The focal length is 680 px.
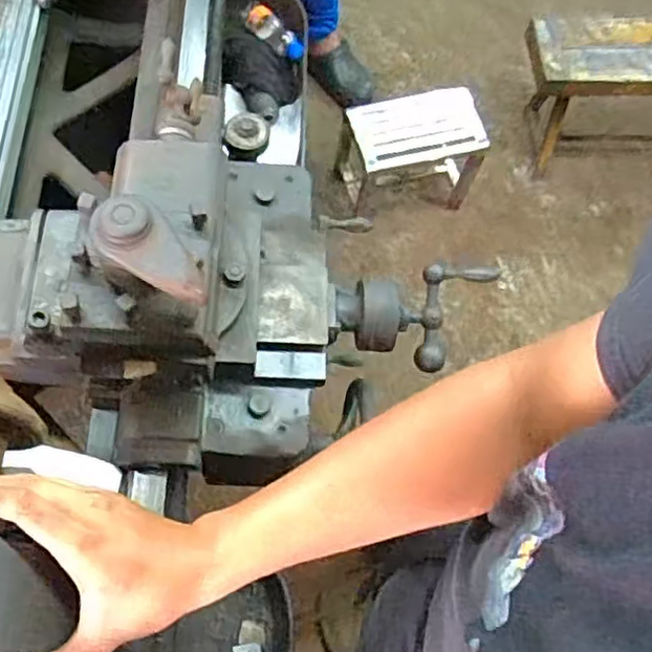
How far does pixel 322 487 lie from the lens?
0.439 meters

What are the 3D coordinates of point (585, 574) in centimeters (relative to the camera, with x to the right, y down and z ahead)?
(10.7, 10.5, 29.8)

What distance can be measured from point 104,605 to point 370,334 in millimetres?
435

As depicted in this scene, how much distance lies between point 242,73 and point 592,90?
0.815 meters

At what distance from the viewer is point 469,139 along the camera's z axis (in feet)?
5.273

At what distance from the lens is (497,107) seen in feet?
6.570

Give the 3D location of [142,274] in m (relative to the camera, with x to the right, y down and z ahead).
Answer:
(-0.137, -0.038, 0.494)

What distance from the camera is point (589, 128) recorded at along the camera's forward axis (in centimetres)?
184.8

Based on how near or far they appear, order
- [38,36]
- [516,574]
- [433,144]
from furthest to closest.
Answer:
1. [433,144]
2. [38,36]
3. [516,574]

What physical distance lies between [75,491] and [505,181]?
162.0 centimetres

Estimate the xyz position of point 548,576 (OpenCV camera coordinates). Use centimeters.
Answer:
(10.2, 11.6, 32.7)

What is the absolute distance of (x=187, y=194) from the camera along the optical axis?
71.5cm

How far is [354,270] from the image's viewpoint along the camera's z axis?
1.824m

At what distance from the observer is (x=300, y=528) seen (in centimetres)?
43.4

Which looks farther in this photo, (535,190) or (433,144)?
(535,190)

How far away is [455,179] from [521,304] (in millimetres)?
367

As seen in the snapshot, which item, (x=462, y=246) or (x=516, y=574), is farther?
(x=462, y=246)

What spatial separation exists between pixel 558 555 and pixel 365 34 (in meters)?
1.931

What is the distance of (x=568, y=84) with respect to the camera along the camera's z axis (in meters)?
1.603

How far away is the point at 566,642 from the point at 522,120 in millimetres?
1818

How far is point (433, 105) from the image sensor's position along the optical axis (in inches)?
64.18

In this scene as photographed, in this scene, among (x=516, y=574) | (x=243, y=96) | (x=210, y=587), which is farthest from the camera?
(x=243, y=96)

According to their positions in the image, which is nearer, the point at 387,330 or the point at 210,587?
the point at 210,587
